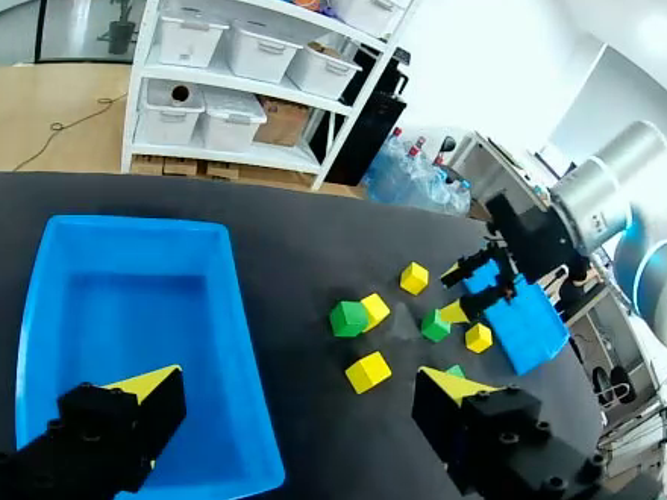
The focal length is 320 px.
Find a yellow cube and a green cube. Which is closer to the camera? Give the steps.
Yellow cube: pixel (369, 370), depth ≈ 30.2 cm
Green cube: pixel (349, 317), depth ≈ 33.8 cm
Comparison: 30.2 < 33.8
Closer to the camera: yellow cube
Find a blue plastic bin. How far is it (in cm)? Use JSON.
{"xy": [134, 297], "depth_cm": 28.0}
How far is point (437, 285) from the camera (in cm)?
49.9
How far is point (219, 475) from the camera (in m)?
0.207
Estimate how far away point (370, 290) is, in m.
0.425
